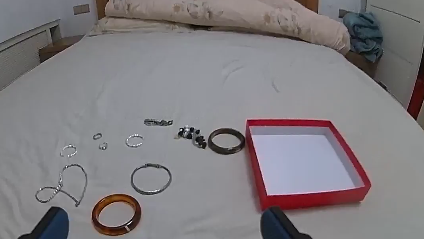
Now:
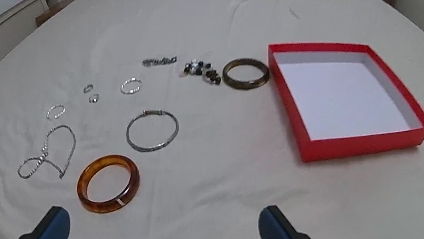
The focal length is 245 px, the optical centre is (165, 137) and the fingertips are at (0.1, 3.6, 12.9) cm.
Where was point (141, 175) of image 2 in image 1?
[142, 210]
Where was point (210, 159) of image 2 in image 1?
[194, 204]
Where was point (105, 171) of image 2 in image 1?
[113, 205]
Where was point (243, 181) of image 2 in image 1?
[218, 220]
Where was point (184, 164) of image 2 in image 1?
[175, 206]
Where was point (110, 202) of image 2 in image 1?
[119, 227]
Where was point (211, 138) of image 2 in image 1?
[196, 189]
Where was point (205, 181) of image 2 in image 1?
[190, 219]
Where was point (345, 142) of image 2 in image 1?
[296, 198]
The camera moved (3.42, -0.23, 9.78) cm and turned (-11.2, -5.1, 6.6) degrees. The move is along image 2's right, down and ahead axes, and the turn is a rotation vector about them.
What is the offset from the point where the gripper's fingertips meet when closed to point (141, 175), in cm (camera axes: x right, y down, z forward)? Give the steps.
In image 1: (142, 210)
Lens distortion: small
With the camera's turn undone = (142, 210) rotated by (11.2, 5.1, -6.6) degrees = (170, 161)
Shift in x = 170 − 141 = 29 px
Pixels from centre = 170 − 165 = 5 px
Depth = (focal length × move right − pixels from centre × move ahead) ÷ shift = (245 × 3.42 − 5 × 9.78) ÷ 29 = (837.9 − 48.9) ÷ 29 = 789 ÷ 29 = 27.2 cm
Right of the camera = (x − centre x) × depth ÷ focal length = (141 − 165) × 27.2 ÷ 245 = -2.7 cm
Down from the camera = (y − centre y) × depth ÷ focal length = (175 − 137) × 27.2 ÷ 245 = 4.2 cm
Offset = (right, down, depth) − fingertips = (-2.7, 4.2, 27.2) − (0.1, 3.6, 12.9) = (-2.8, 0.6, 14.3) cm
Would closing now pinch that exact spot? no
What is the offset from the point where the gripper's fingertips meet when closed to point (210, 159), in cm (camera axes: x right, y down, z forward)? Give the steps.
In image 1: (194, 204)
Lens distortion: too large to triangulate
Depth ≈ 26.7 cm
Right of the camera = (x − centre x) × depth ÷ focal length = (210 − 165) × 26.7 ÷ 245 = 4.9 cm
Down from the camera = (y − centre y) × depth ÷ focal length = (159 − 137) × 26.7 ÷ 245 = 2.4 cm
Offset = (right, down, depth) − fingertips = (4.9, 2.4, 26.7) − (0.1, 3.6, 12.9) = (4.8, -1.2, 13.8) cm
Would closing now pinch that exact spot? no
